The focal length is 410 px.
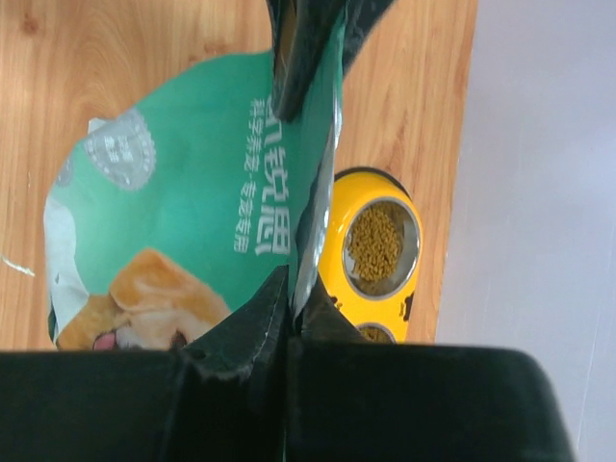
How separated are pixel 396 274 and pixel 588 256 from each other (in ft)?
0.79

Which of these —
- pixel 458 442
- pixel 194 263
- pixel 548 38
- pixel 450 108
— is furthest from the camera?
pixel 450 108

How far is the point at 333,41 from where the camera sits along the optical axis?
0.10m

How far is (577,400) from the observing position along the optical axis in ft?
1.72

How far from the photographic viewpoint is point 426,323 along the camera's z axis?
69.3cm

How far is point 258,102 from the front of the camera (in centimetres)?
16.8

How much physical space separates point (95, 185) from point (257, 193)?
0.298ft

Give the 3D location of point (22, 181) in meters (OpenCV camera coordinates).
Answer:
(-0.253, -0.044, 0.361)

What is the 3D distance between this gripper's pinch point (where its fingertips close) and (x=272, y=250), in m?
0.02

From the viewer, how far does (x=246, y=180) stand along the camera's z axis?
167 millimetres

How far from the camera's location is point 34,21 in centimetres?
35.0

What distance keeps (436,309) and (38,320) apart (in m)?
0.57

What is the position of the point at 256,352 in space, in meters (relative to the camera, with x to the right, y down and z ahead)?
(-0.009, 0.022, 0.076)

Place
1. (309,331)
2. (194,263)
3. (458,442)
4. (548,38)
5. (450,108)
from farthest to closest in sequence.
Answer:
(450,108)
(548,38)
(194,263)
(309,331)
(458,442)

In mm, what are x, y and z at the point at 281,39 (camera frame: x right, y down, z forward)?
(-8, -58, 124)

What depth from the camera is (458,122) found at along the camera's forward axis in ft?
2.19

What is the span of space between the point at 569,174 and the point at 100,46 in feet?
1.86

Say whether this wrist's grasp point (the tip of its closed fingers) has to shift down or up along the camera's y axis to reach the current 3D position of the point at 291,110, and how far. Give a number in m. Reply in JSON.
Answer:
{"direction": "up", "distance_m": 0.056}

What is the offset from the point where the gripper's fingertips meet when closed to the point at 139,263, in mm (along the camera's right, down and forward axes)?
(-70, -3, 37)

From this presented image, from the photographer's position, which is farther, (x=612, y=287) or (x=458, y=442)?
(x=612, y=287)

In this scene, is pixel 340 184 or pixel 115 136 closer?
pixel 115 136

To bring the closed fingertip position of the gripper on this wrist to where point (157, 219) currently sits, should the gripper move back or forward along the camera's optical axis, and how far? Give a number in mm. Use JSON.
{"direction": "forward", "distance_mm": 33}

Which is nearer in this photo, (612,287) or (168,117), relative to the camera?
(168,117)

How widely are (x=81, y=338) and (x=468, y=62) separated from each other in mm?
670

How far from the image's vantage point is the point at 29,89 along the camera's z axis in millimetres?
355

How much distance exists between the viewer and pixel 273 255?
16.1cm

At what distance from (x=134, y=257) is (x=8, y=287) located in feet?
0.86
